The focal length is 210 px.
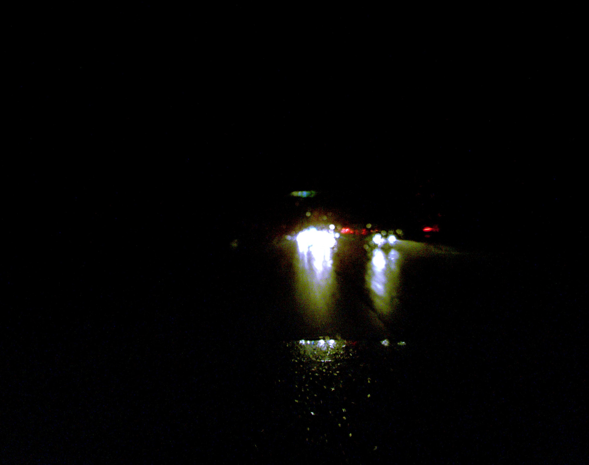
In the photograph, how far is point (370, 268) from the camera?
887cm

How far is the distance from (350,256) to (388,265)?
393cm

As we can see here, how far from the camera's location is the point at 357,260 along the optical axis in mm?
11322

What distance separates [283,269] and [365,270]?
3.53m

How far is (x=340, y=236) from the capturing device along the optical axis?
188 ft

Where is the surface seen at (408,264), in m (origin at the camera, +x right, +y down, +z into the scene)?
(5.22, 1.39, 9.55)

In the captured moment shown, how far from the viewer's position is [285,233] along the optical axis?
5790 cm

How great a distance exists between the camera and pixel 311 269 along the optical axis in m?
9.41

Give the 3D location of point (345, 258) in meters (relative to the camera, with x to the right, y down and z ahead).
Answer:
(2.98, 1.42, 12.30)

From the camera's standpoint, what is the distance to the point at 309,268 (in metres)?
9.61

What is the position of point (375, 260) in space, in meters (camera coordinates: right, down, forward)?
(4.35, 1.41, 11.22)

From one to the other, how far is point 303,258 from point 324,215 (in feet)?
33.6

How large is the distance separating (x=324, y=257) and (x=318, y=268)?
386 centimetres

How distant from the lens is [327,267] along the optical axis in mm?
9607

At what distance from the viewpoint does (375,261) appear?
35.9 ft

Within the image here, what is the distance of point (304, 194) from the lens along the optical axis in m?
20.5
